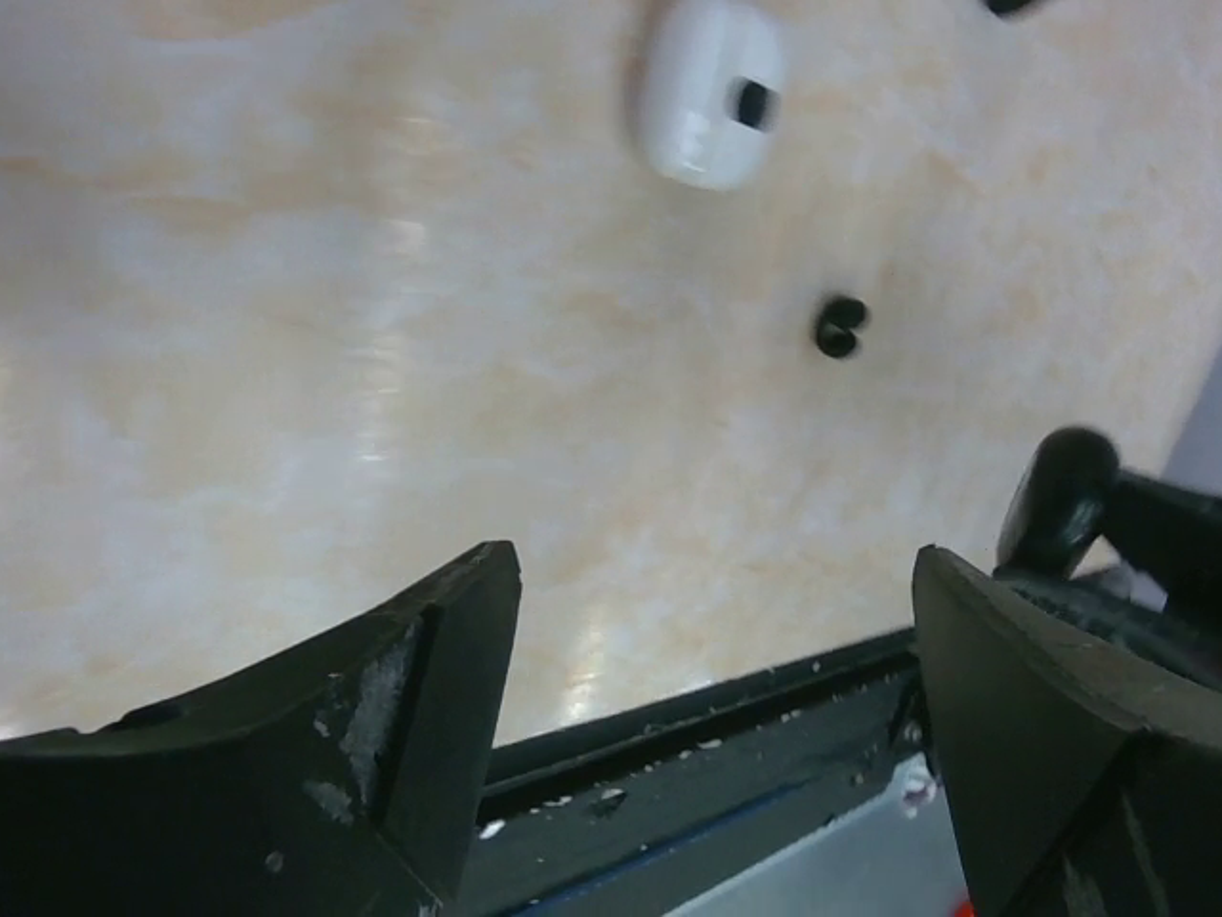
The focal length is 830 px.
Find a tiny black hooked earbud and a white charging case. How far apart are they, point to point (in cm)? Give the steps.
Tiny black hooked earbud: pixel (844, 314), depth ≈ 33.9 cm
White charging case: pixel (715, 65), depth ≈ 23.0 cm
Difference in the image plane ≈ 7.4 cm
Depth difference = 33.9 − 23.0 = 10.9 cm
Straight-line distance = √(difference in the image plane² + depth difference²) = √(7.4² + 10.9²) = 13.2 cm
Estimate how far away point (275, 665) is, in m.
0.09
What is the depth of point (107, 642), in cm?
21.0
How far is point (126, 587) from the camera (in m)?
0.21
